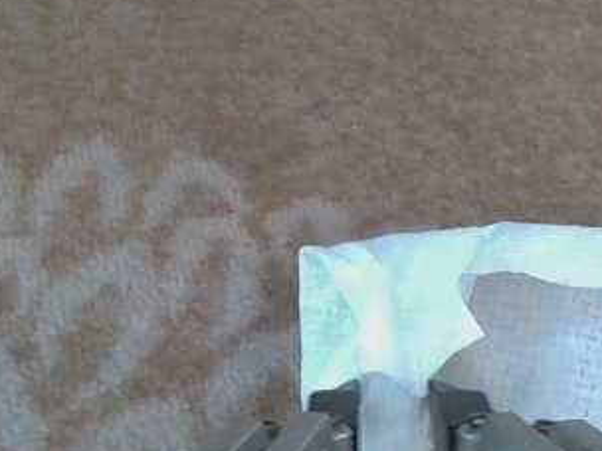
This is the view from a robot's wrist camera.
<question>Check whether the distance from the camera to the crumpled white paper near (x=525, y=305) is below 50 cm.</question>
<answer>Yes.</answer>
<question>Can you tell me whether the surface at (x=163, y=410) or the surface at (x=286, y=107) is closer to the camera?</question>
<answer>The surface at (x=163, y=410).</answer>
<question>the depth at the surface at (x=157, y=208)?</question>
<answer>29.2 cm.</answer>
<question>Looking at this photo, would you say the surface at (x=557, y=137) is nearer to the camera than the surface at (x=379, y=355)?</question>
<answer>No.</answer>
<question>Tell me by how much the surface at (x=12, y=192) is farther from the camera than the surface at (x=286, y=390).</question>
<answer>4.0 cm.</answer>
